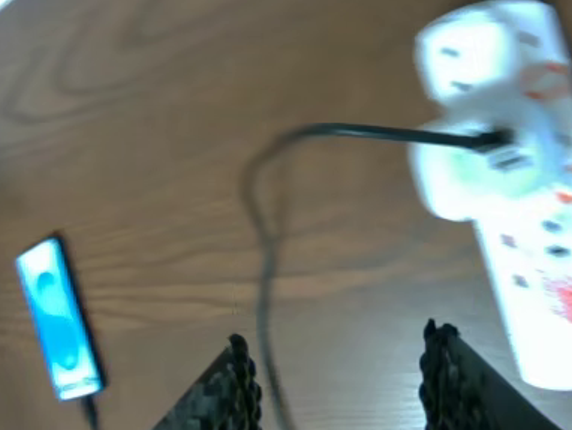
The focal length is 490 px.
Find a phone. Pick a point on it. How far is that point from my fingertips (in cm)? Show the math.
Where the fingertips would meet: at (322, 377), depth: about 9.5 cm
Phone: at (47, 277), depth: about 48.2 cm
Ahead = object depth - fingertip depth = 48.2 - 9.5 = 38.7 cm
Right of the fingertips: about -27.6 cm
Down from the fingertips: about 4.4 cm
Straight-line distance = sqrt(ahead^2 + right^2 + down^2) = sqrt(38.7^2 + (-27.6)^2 + 4.4^2) = 47.7 cm
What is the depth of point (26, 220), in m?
0.505
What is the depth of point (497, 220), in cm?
26.1
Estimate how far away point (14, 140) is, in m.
0.504
